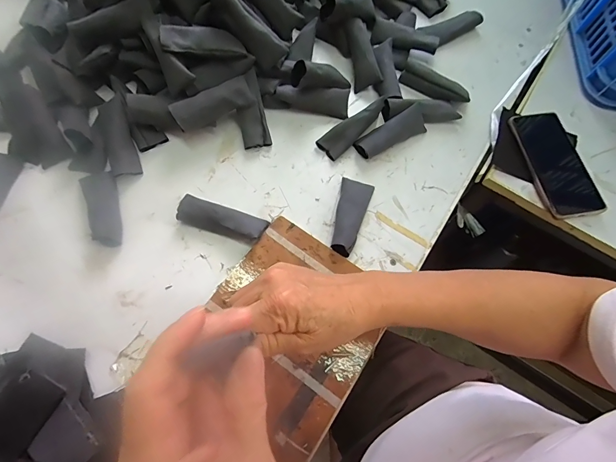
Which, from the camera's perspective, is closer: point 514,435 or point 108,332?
point 514,435

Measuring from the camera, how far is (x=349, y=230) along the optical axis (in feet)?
1.343

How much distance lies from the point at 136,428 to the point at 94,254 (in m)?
0.327

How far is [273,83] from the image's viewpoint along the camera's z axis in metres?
0.478

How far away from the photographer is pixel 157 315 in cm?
38.9

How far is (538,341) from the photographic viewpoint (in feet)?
0.938

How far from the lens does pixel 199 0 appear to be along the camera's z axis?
0.453 meters

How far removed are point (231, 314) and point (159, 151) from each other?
363 mm

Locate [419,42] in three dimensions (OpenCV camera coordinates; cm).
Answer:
(17.3, -29.2, 53.3)

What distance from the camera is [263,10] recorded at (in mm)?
487

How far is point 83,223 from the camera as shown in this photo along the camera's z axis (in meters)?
0.418

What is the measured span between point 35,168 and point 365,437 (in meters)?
0.558

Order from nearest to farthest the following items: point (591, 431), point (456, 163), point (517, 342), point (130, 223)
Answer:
point (591, 431)
point (517, 342)
point (130, 223)
point (456, 163)

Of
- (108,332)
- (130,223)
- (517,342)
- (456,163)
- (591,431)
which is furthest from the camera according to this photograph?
(456,163)

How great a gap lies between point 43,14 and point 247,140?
35.2 centimetres

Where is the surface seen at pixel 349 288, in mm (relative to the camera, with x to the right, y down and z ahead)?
(30, 42, 254)

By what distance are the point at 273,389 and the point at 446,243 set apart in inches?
27.51

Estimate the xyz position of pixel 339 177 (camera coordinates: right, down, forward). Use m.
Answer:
(0.043, -0.072, 0.464)

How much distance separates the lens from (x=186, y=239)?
423 mm

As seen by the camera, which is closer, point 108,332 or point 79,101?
point 108,332

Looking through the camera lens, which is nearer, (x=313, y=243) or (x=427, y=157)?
(x=313, y=243)

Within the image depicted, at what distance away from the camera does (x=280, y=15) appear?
50.3cm

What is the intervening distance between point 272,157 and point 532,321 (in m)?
0.349
